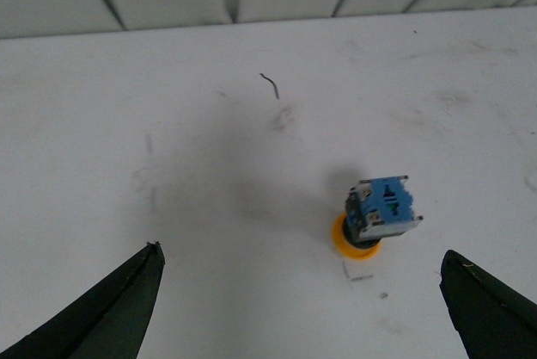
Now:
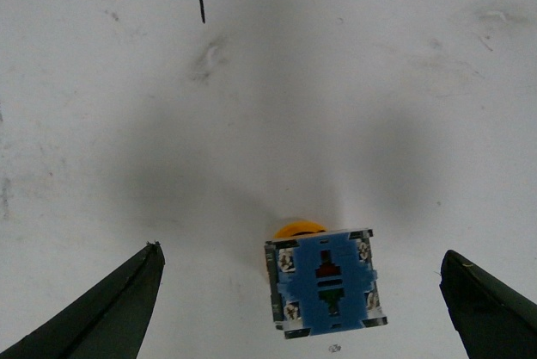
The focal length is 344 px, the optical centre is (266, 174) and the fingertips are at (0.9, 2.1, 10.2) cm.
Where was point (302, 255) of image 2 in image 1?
[375, 186]
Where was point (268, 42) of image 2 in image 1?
[318, 110]
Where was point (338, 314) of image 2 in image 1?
[397, 214]
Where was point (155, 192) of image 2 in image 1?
[254, 194]
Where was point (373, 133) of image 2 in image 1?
[388, 159]
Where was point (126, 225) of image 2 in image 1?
[235, 215]
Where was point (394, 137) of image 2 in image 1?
[402, 162]
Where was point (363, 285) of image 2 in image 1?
[407, 201]
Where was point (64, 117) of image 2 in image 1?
[191, 150]
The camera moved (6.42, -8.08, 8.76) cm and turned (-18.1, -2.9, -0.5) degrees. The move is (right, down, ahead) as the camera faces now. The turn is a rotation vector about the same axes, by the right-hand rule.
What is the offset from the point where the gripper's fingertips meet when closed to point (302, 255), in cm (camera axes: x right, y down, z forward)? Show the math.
Match in image 1: (375, 186)
Lens distortion: small
Without the rotation = (375, 186) rotated by (18.1, 2.9, 0.5) degrees = (400, 75)
Shift in y = 75 − 255 = -180 px
Pixels from centre = 75 − 174 = -99 px
Depth = (focal length × move down − pixels from centre × move ahead) ÷ shift = (344 × (-8.08) − (-99) × 8.76) ÷ (-180) = (-2779.52 − (-867.24)) ÷ (-180) = -1912.28 ÷ (-180) = 10.6 cm
Right of the camera = (x − centre x) × depth ÷ focal length = (302 − 266) × 10.6 ÷ 344 = 1.1 cm
Down from the camera = (y − centre y) × depth ÷ focal length = (255 − 174) × 10.6 ÷ 344 = 2.5 cm
From the fingertips = (right, down, depth) − fingertips = (1.1, 2.5, 10.6) − (0.9, 2.1, 10.2) = (0.2, 0.4, 0.4) cm
Between the fingers? yes
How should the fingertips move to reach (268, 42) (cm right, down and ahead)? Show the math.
Match in image 1: (318, 110)
Lens distortion: small
Without the rotation = (318, 110) rotated by (18.1, 2.9, 0.5) degrees = (345, -15)
Shift in x = 345 − 268 = 77 px
Pixels from centre = 345 − 266 = 79 px
Depth = (focal length × move right − pixels from centre × move ahead) ÷ shift = (344 × 6.42 − 79 × 8.76) ÷ 77 = (2208.48 − 692.04) ÷ 77 = 1516.44 ÷ 77 = 19.7 cm
Right of the camera = (x − centre x) × depth ÷ focal length = (268 − 266) × 19.7 ÷ 344 = 0.1 cm
Down from the camera = (y − centre y) × depth ÷ focal length = (42 − 174) × 19.7 ÷ 344 = -7.6 cm
From the fingertips = (right, down, depth) − fingertips = (0.1, -7.6, 19.7) − (0.9, 2.1, 10.2) = (-0.8, -9.7, 9.5) cm
Between the fingers? no
